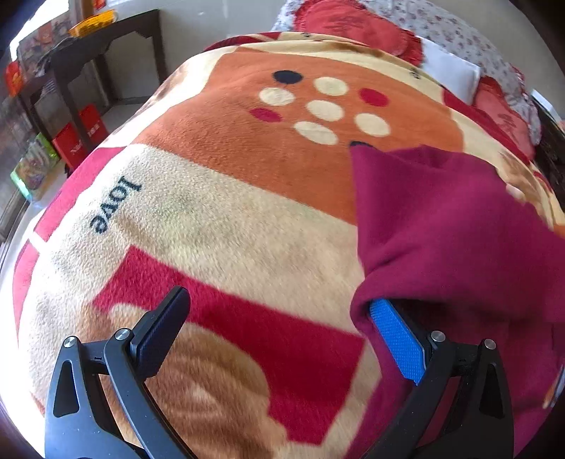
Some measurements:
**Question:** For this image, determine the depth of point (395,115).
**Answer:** About 0.194 metres

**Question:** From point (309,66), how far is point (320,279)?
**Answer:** About 0.263 metres

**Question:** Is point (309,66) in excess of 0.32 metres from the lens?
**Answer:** No

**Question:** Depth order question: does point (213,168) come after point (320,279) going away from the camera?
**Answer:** Yes

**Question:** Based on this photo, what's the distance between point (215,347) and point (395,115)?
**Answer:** About 0.272 metres

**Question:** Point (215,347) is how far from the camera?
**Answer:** About 0.106 metres

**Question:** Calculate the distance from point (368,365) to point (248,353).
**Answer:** About 0.074 metres

